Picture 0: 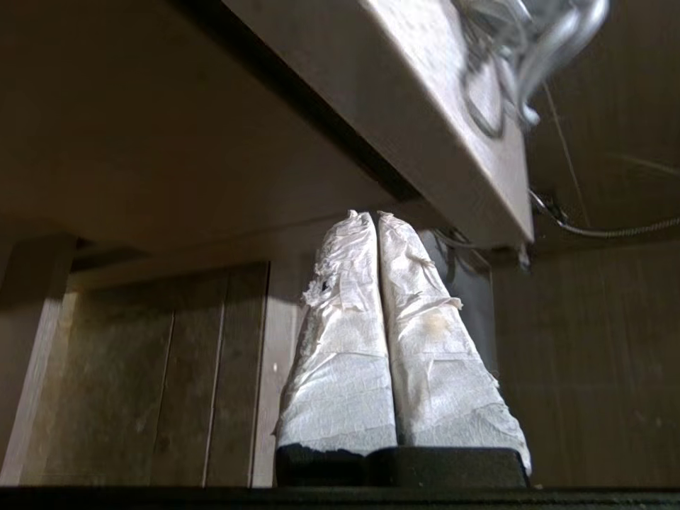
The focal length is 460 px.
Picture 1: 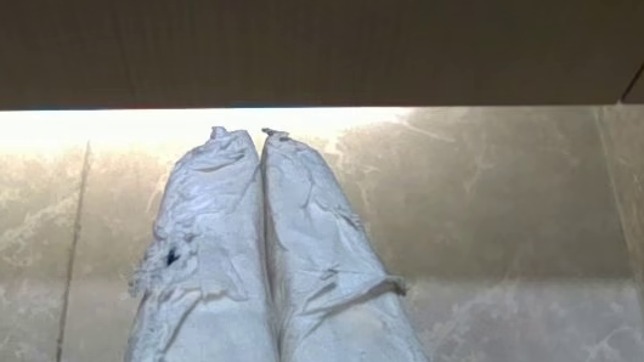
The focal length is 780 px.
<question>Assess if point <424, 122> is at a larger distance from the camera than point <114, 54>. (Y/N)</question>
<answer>Y</answer>
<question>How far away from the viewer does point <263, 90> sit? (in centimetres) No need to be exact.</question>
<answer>62 cm</answer>
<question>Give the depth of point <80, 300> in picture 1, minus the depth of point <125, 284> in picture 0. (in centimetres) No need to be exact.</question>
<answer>17 cm</answer>
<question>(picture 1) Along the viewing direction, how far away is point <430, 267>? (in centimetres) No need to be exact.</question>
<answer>80 cm</answer>
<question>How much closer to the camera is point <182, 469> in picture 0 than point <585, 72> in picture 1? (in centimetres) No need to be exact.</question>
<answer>16 cm</answer>
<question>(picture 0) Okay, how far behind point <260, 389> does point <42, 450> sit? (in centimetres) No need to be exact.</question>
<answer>14 cm</answer>
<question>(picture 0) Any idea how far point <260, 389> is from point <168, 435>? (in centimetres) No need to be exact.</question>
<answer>13 cm</answer>
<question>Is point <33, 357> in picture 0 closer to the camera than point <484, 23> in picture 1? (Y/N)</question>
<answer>Y</answer>
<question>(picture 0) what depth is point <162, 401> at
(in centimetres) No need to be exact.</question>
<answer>51 cm</answer>
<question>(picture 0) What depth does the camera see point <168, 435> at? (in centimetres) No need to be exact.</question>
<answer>50 cm</answer>
